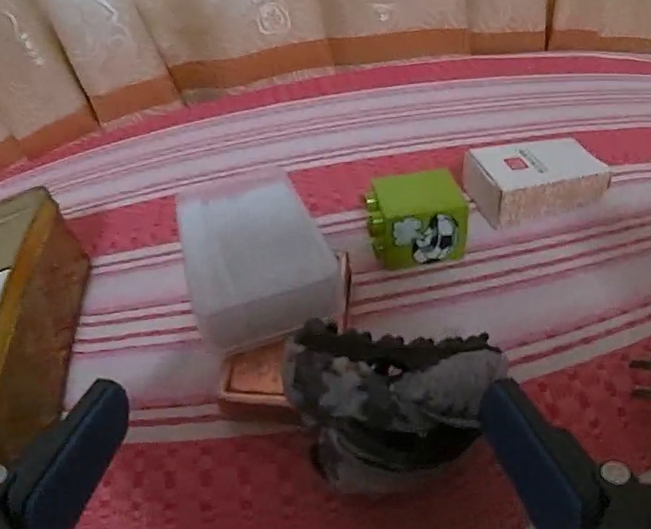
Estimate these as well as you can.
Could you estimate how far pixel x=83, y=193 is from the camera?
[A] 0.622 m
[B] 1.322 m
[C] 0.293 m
C
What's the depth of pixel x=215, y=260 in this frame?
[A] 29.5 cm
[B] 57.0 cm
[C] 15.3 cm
C
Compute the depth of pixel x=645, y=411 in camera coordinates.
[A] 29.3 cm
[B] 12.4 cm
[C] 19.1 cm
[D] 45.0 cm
B
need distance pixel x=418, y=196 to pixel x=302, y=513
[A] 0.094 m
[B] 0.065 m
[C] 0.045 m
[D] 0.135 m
D
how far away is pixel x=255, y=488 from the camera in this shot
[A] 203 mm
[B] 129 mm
B
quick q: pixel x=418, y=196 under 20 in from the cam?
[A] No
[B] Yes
B
